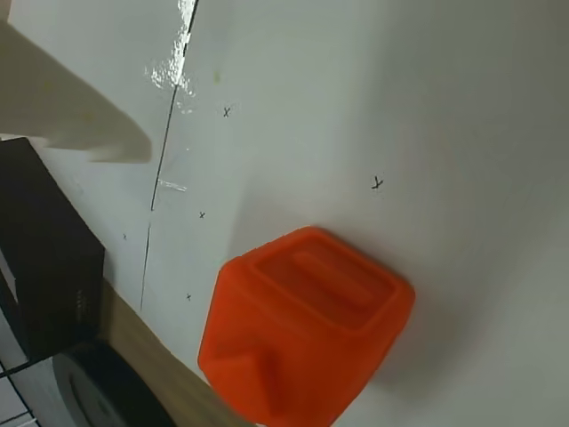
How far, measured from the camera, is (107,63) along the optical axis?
18.6 cm

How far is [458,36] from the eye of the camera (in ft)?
0.303

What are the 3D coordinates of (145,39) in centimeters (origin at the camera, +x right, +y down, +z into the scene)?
(-5.9, -7.3, 16.5)

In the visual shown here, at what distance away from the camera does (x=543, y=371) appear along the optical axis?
0.093m

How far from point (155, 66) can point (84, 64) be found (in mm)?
69

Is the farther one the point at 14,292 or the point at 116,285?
the point at 116,285

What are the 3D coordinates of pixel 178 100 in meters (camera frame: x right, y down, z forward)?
(-0.040, -0.041, 0.160)

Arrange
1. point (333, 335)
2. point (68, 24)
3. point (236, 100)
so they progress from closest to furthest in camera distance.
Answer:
point (333, 335), point (236, 100), point (68, 24)

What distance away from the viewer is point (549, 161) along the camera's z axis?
85mm

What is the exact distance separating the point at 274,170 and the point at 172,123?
0.054 m

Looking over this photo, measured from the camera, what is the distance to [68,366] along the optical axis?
24.6 cm

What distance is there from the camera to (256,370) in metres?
0.089

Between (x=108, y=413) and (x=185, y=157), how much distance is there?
18.3 centimetres

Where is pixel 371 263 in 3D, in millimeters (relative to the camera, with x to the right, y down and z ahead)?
(28, 18, 117)

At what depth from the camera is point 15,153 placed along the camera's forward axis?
26.2 centimetres

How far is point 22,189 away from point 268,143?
196 millimetres

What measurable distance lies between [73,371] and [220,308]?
214 mm

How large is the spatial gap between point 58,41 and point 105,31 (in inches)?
2.65

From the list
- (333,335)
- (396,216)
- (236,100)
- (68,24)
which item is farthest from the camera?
(68,24)

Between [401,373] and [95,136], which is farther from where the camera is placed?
[95,136]

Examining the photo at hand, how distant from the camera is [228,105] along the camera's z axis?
145mm

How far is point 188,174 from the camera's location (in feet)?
0.541

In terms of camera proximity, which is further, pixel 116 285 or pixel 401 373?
pixel 116 285
